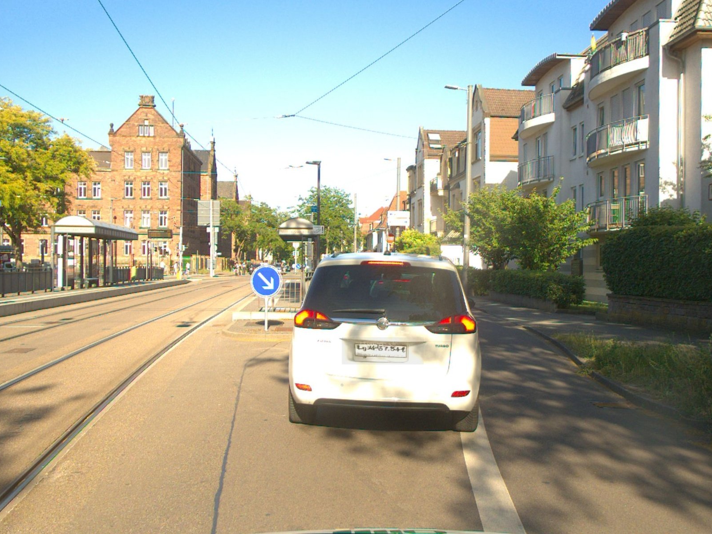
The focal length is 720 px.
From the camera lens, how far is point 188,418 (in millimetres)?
7186

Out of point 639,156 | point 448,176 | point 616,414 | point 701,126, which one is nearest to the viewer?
point 616,414

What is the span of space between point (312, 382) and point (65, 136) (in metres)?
55.1

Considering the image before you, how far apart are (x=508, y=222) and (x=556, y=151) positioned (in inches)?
273

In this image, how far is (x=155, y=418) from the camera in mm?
7125

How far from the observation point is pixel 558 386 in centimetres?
958

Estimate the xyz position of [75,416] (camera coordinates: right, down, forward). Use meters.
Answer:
(-2.82, 1.44, 7.21)

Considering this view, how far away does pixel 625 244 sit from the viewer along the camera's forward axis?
18060 millimetres

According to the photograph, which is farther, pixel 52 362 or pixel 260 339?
pixel 260 339

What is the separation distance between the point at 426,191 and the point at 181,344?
54.8 metres

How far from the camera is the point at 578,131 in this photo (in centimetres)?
3369

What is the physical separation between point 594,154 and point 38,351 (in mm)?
24674

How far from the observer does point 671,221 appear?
19.1 m

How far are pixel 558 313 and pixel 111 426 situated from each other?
58.9ft

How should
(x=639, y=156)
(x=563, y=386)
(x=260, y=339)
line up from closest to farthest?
(x=563, y=386)
(x=260, y=339)
(x=639, y=156)

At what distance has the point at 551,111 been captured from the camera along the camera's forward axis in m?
38.3

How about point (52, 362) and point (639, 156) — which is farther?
point (639, 156)

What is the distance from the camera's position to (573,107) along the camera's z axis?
3374 cm

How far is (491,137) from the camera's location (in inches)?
1965

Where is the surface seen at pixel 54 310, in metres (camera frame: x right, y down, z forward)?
(-9.76, 1.33, 23.16)

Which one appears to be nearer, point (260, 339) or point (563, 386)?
point (563, 386)

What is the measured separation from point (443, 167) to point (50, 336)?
54.2 m

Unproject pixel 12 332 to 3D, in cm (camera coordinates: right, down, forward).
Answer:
(-765, 138, 1597)
